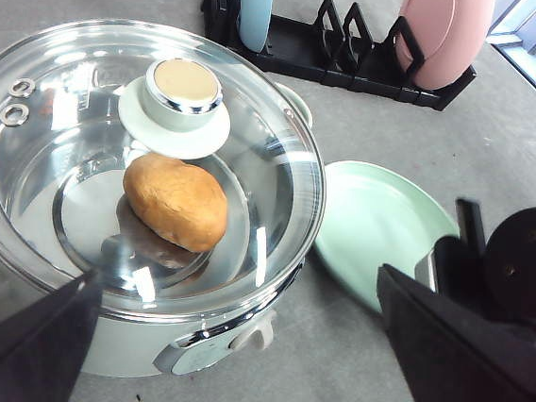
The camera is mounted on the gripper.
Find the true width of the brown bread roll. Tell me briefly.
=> Approximately 6.0 cm.
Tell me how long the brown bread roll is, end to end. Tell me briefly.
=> Roughly 8.8 cm at its longest.
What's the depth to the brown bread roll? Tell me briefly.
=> Roughly 31.8 cm.
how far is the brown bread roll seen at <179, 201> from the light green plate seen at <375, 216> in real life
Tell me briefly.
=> Looks like 29.1 cm.
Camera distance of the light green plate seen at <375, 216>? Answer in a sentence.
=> It's 52.2 cm away.
